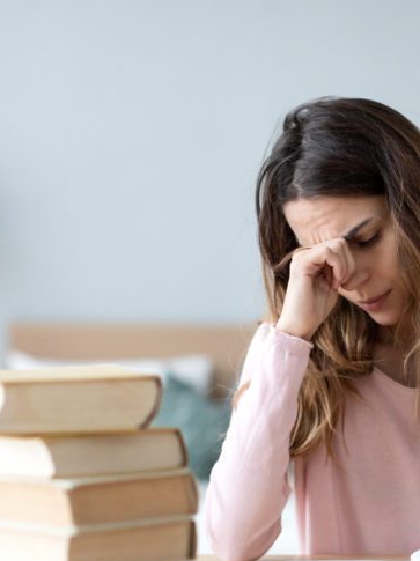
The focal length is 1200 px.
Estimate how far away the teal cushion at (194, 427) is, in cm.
331.2
